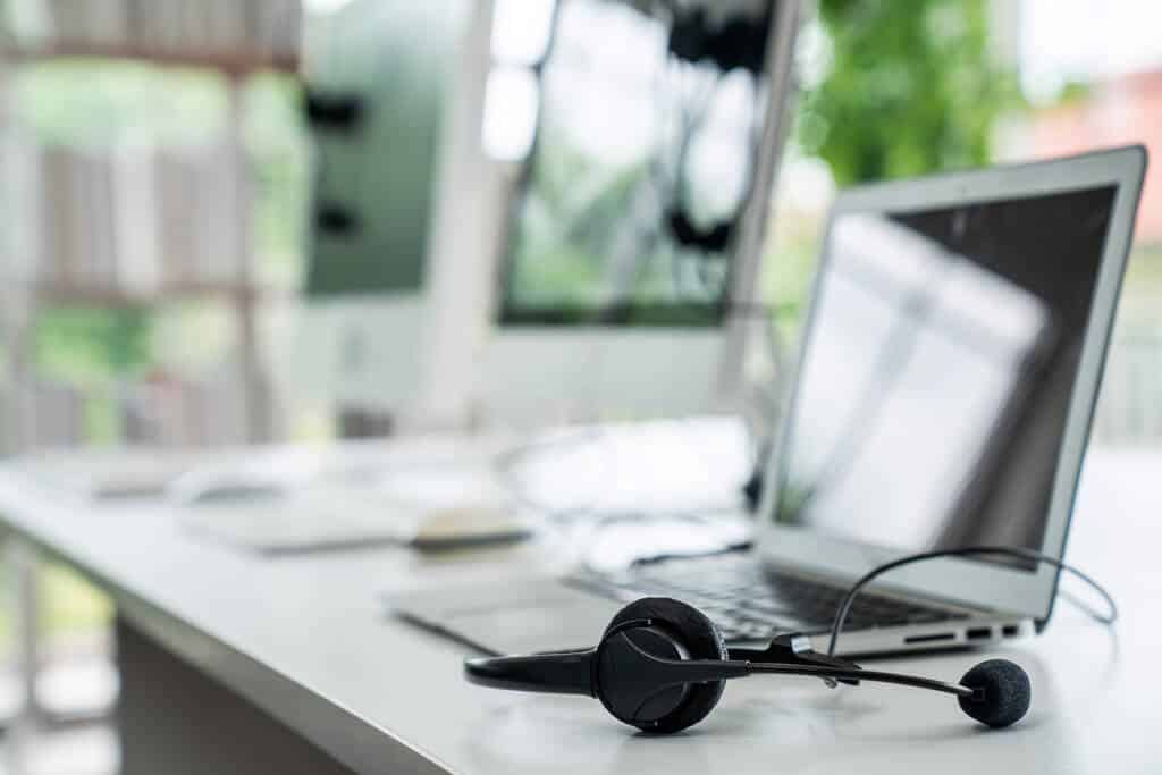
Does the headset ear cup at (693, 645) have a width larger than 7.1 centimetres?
no
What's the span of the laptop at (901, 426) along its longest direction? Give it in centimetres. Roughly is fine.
42
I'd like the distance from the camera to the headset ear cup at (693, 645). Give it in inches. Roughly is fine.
32
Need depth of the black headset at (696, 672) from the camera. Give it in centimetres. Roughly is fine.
80
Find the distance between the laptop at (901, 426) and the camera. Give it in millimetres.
1055
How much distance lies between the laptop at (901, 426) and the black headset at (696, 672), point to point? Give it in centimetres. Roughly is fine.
30
